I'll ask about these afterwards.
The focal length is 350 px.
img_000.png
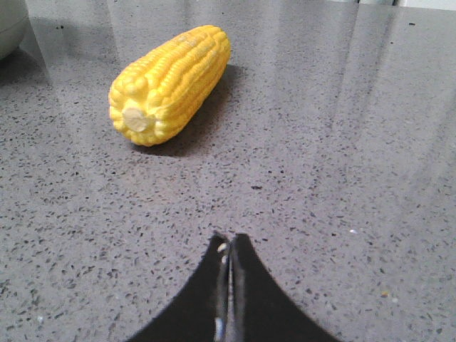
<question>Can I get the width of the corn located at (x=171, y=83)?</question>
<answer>5.0 centimetres</answer>
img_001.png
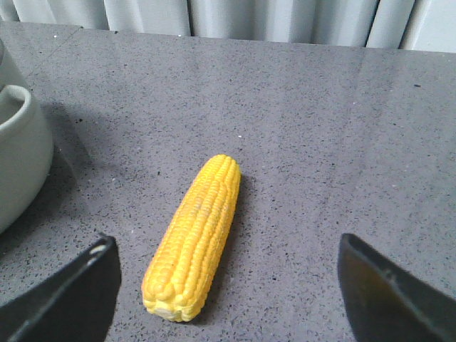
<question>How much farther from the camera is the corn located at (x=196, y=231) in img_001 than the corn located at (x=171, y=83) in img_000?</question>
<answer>6.0 centimetres</answer>
